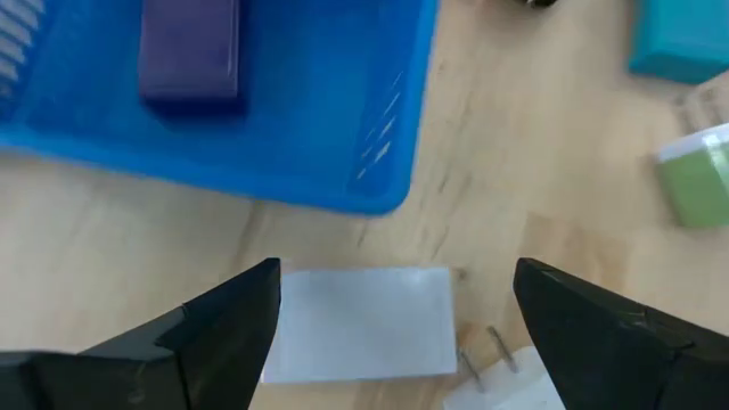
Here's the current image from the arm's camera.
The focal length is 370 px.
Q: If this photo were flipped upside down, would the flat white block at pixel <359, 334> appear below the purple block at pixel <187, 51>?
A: no
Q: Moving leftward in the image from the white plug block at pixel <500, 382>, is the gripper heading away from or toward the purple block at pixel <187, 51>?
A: toward
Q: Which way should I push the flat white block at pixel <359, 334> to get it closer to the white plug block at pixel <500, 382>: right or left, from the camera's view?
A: right
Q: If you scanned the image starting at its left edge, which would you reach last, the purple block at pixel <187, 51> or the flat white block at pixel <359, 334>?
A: the flat white block
